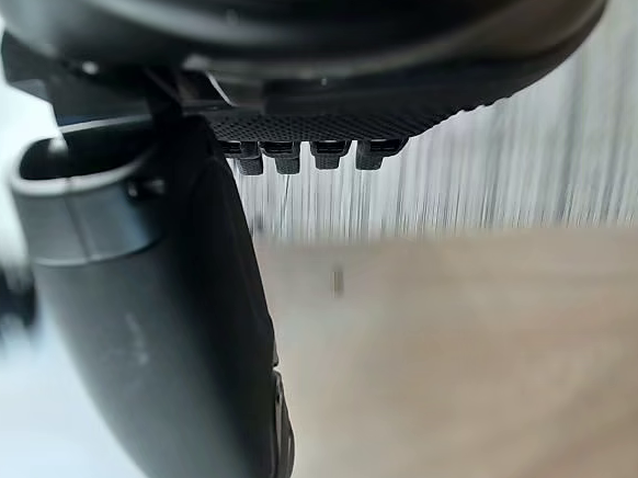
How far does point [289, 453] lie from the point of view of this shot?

10.3 cm

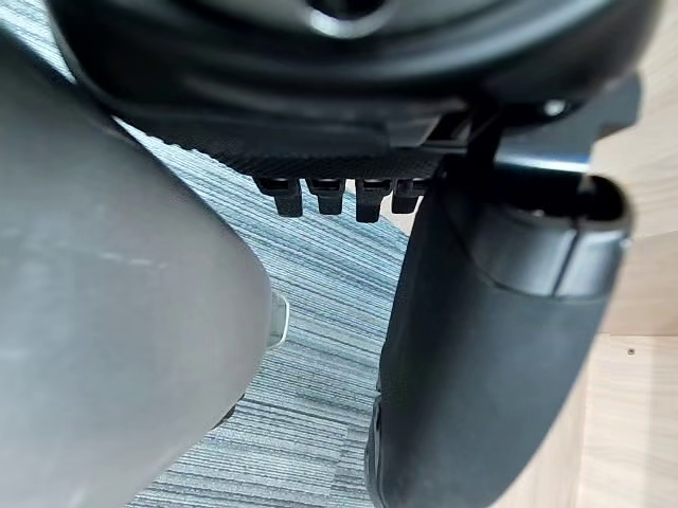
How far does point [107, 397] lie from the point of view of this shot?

6.9 cm

